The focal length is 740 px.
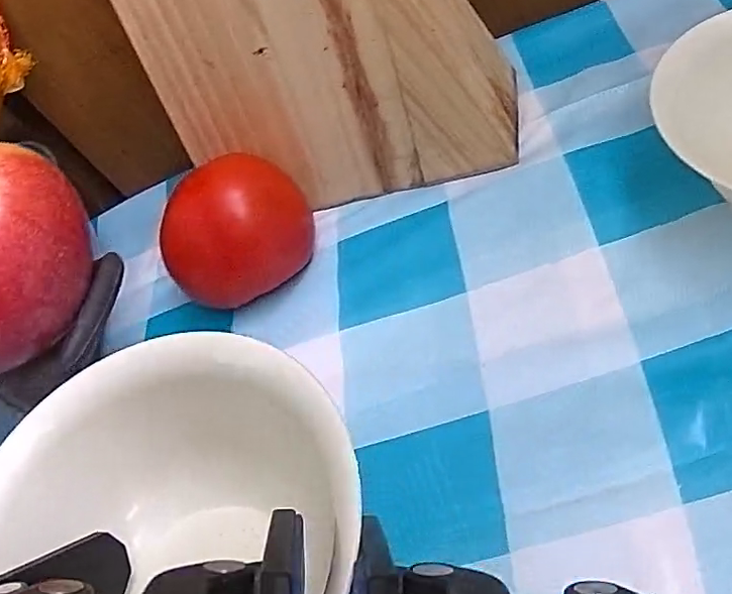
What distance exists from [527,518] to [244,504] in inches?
4.08

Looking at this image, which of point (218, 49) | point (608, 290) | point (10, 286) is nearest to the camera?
point (10, 286)

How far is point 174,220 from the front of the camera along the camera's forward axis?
0.33 m

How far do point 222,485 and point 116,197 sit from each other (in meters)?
0.34

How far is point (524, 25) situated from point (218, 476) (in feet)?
1.06

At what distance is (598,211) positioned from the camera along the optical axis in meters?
0.30

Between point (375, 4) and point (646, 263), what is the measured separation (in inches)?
5.75

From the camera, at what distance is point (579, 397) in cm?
25.5

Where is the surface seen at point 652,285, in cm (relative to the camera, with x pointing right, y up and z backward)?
(10.8, 0.5, -26.9)

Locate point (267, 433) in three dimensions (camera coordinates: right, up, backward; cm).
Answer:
(-2.2, -3.1, -16.9)

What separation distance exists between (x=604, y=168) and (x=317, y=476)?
218 millimetres

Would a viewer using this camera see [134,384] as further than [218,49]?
No

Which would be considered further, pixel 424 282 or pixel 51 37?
pixel 51 37

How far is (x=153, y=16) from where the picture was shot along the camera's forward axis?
0.30m

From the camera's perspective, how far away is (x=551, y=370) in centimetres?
26.6

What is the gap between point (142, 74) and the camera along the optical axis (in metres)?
0.41

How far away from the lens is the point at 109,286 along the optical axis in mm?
289

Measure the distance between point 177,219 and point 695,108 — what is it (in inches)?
8.87

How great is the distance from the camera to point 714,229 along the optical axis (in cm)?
27.1

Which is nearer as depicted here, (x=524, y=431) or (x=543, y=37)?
(x=524, y=431)

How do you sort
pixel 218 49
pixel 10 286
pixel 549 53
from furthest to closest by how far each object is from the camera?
pixel 549 53 → pixel 218 49 → pixel 10 286

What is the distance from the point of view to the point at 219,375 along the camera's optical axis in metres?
0.17

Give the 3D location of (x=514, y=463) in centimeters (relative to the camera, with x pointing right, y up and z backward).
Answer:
(5.1, -5.6, -25.0)
